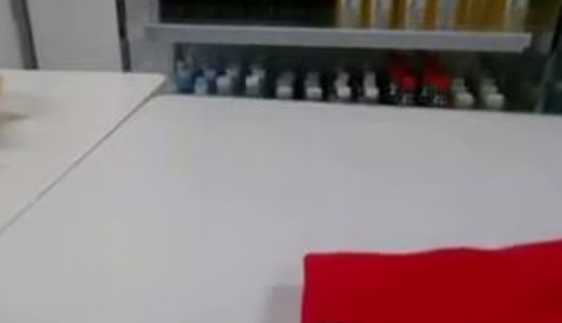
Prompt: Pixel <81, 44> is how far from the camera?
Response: 204.9 cm.

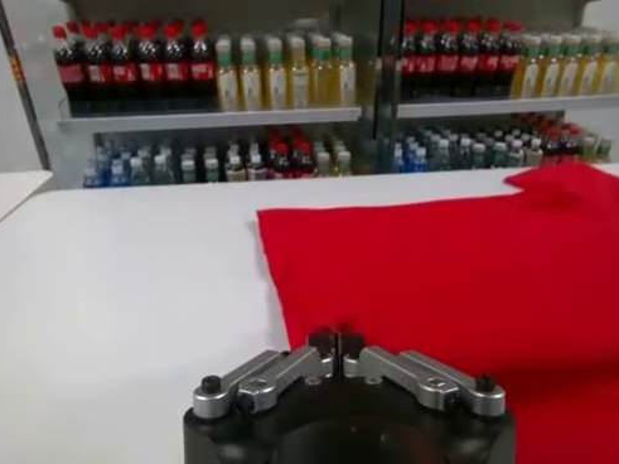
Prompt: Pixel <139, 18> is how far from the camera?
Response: 135.7 cm.

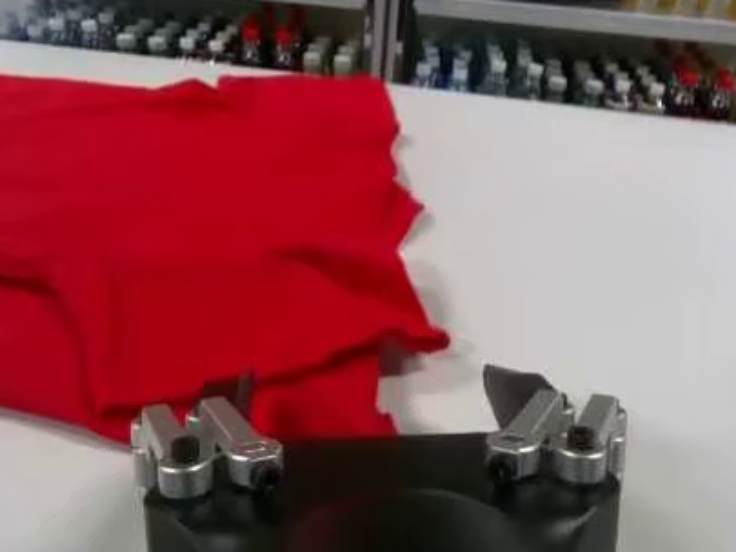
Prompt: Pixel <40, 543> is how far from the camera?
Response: 20.7 cm.

